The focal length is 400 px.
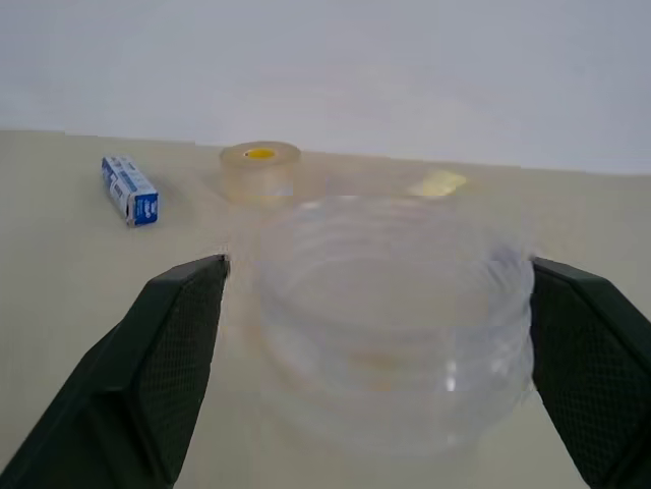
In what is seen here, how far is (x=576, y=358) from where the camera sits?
73 millimetres

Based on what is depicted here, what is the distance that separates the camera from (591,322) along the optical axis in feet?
0.23

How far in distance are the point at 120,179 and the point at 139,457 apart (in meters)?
0.42

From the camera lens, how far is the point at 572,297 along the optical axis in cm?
7.5

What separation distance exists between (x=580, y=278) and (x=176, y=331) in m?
0.08

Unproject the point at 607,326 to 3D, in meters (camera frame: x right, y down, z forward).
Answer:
(0.048, 0.014, 0.066)

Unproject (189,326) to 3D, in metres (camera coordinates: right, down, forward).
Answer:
(-0.024, 0.015, 0.074)

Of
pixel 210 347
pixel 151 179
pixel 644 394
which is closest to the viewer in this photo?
pixel 644 394

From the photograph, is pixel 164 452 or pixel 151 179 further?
pixel 151 179

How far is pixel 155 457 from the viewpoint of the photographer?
0.06 metres

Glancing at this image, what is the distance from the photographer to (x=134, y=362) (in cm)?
5.9

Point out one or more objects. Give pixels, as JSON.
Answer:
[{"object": "emptied cup", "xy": [393, 322]}]

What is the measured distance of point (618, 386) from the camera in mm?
63

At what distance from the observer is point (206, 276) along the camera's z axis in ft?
0.28

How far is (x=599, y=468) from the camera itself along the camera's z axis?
0.07 metres

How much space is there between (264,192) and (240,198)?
0.105 ft

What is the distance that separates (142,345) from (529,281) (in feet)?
0.26
